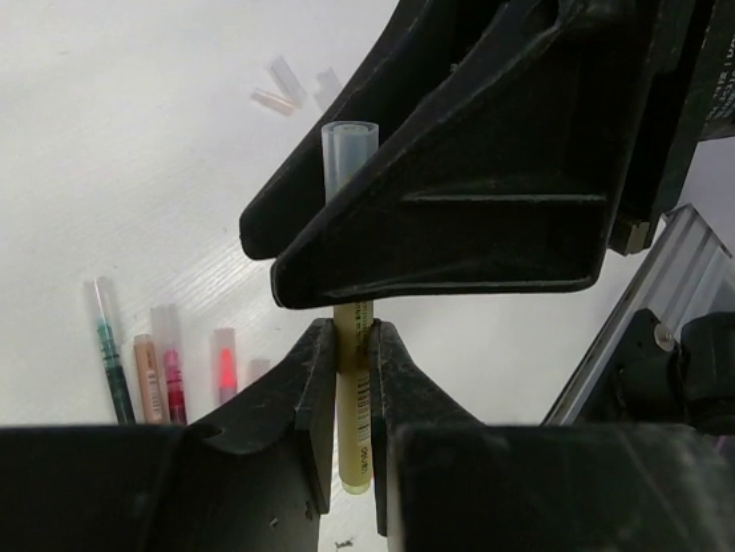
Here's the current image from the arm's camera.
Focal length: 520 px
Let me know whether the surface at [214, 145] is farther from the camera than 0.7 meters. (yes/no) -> no
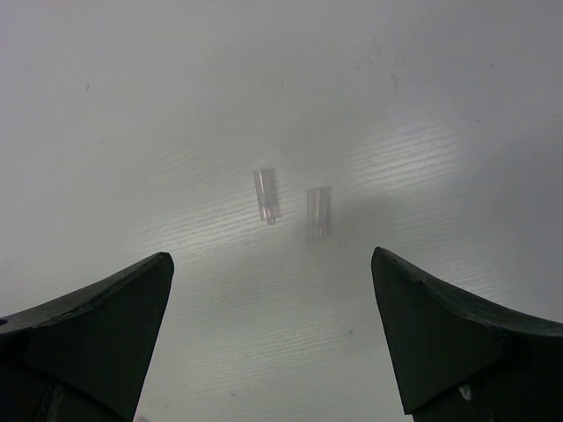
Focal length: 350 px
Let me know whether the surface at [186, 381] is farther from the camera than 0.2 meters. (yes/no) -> yes
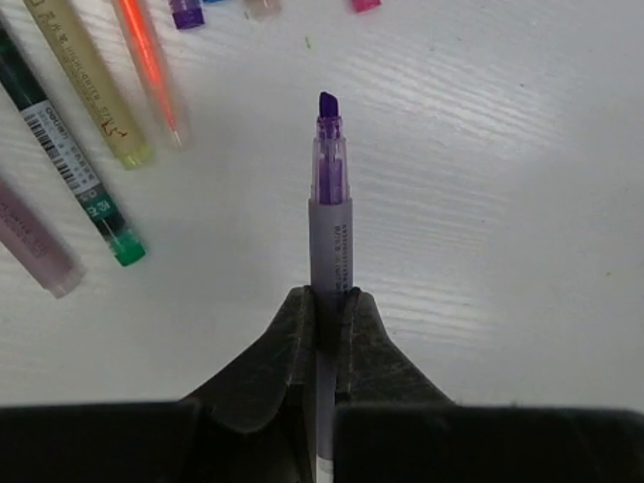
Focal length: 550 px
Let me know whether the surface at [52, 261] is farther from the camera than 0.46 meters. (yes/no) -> no
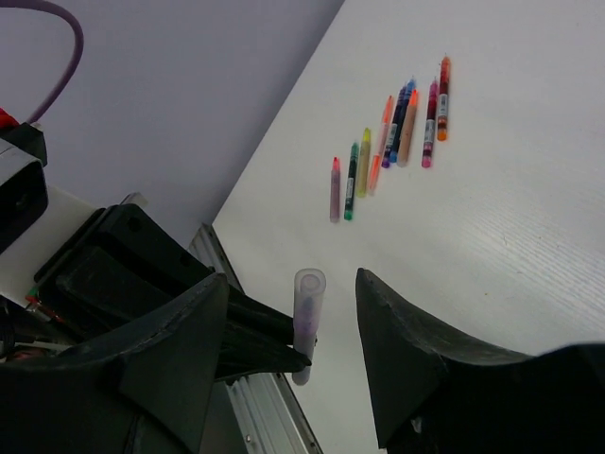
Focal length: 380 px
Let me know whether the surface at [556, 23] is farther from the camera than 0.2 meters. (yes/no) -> yes
